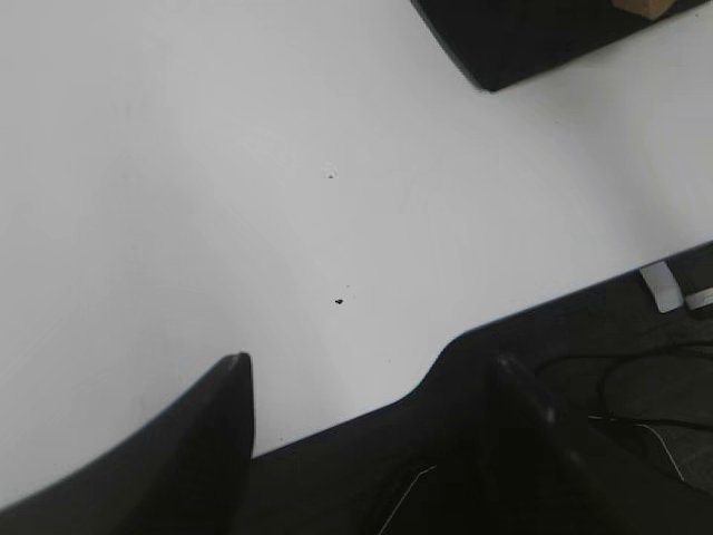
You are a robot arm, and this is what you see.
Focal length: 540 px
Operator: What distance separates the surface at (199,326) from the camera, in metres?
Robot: It's 0.305 metres away.
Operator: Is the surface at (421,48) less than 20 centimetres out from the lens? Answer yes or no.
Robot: no
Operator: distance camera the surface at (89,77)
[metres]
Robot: The camera is 0.359 metres from the surface at (89,77).
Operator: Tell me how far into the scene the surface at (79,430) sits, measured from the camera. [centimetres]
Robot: 28.4 centimetres from the camera.
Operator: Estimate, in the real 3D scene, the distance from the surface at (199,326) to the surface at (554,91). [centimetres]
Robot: The distance is about 28.6 centimetres.
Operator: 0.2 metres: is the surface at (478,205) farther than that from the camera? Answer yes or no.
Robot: yes
